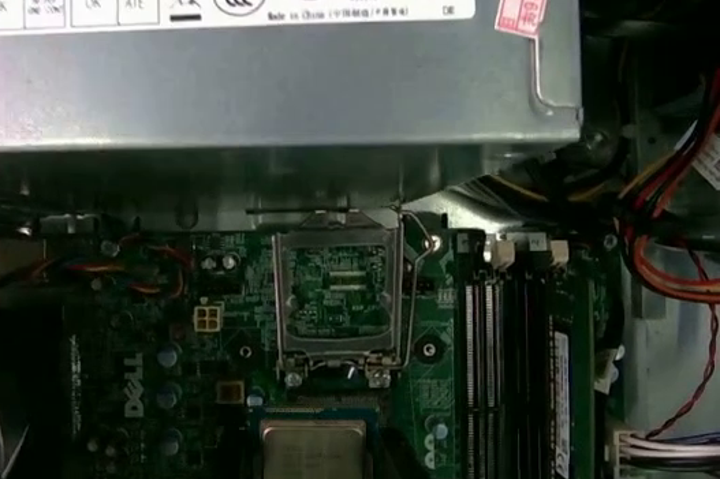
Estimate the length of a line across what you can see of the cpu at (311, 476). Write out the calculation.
Actual size ≈ 3.0 cm
Endpoints: (261, 476), (369, 476)
Size in pixels = 369 − 261 = 108 px
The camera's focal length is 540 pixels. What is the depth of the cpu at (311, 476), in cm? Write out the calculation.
Distance from the camera = focal length × actual size ÷ size in pixels = 540 × 3.0 ÷ 108 = 15.0 cm
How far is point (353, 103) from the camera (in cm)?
8.2
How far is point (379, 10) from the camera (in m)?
0.082
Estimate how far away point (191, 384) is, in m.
0.223
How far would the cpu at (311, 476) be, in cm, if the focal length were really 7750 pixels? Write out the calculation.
Distance from the camera = focal length × actual size ÷ size in pixels = 7750 × 3.0 ÷ 108 = 215.3 cm
